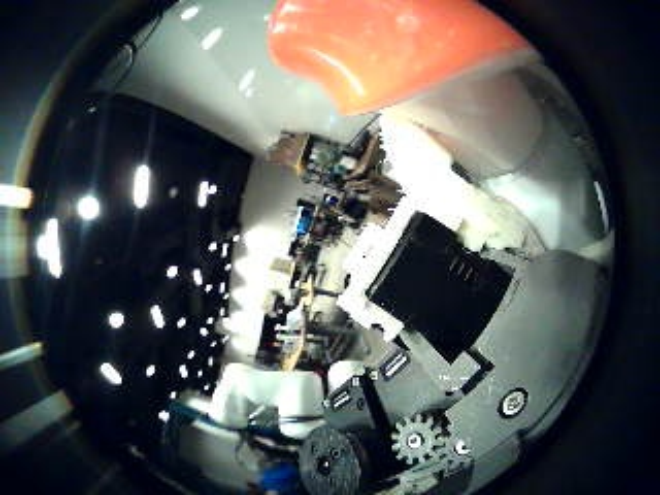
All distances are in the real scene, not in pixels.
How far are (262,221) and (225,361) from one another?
24.723 ft

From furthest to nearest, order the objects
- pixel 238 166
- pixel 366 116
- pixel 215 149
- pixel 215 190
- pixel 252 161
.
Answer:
pixel 252 161 > pixel 238 166 > pixel 215 190 > pixel 215 149 > pixel 366 116

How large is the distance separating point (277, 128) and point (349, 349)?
352.8 cm

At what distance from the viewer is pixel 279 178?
5.929 meters

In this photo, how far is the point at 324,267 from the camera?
16.266ft

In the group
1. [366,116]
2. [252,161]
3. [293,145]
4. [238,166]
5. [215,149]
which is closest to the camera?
[366,116]

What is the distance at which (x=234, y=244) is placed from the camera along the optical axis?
6322 mm

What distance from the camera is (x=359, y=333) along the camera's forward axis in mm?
1968

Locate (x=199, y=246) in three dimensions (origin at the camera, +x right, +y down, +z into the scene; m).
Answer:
(-4.010, 0.041, 3.994)

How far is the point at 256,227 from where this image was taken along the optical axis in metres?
6.247

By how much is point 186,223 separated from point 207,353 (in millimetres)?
5677

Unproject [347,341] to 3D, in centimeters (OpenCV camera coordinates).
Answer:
(30.5, 148.3, 216.1)

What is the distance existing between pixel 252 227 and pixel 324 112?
5.981m

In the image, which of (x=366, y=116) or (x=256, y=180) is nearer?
(x=366, y=116)

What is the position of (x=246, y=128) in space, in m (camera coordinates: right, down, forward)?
(-1.485, -2.129, 2.219)

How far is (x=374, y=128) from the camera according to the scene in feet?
3.914

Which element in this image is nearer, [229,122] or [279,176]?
[229,122]

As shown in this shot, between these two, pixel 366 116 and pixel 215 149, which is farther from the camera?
pixel 215 149

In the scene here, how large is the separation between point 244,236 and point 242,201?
5.005ft

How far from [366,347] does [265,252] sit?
5.708 m

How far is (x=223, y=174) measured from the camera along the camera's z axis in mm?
4260

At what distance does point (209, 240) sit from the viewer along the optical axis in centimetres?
448.1

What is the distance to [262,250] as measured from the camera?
250.44 inches
